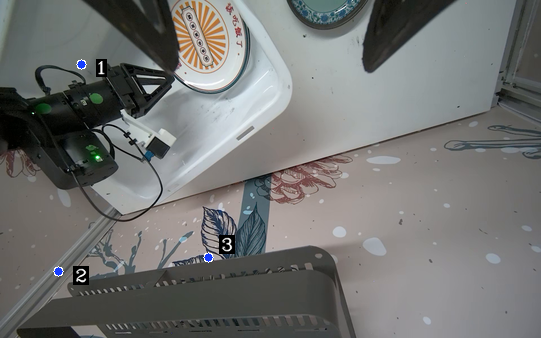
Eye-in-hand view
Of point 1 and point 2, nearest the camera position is point 1.
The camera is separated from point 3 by 441 mm.
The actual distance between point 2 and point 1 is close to 567 mm.
